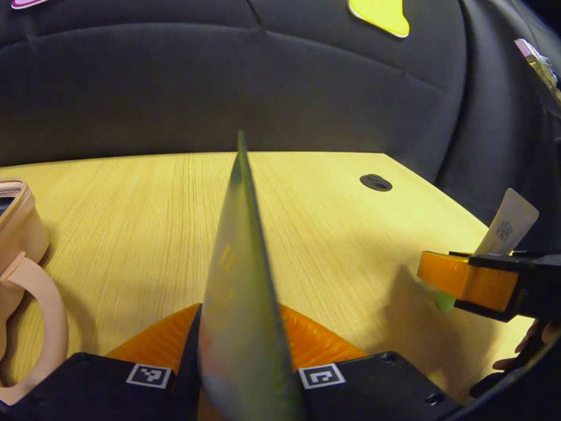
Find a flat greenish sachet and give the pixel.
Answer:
(242,313)

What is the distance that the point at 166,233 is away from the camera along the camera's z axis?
22.9 cm

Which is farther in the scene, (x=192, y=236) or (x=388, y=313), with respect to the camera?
(x=192, y=236)

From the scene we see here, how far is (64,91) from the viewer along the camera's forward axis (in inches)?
8.39

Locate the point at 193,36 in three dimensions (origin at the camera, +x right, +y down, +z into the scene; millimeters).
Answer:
(-103, -258, 236)

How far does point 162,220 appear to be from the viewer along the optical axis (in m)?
0.24

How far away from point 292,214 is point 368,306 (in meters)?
0.15

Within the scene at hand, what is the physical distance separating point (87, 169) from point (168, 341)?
1.188ft

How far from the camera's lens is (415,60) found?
1.167 ft

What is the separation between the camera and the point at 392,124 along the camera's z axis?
45.7 centimetres

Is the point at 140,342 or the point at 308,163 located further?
the point at 308,163

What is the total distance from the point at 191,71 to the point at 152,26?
0.10 meters

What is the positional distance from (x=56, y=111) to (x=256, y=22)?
13.28 inches

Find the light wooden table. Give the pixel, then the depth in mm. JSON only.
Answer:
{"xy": [129, 220], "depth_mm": 232}

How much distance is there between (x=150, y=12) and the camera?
0.606ft

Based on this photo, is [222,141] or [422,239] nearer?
[422,239]

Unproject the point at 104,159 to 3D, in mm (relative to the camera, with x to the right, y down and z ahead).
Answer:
(-292, -94, 333)

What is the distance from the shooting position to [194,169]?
346 mm

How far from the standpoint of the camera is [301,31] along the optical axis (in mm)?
271
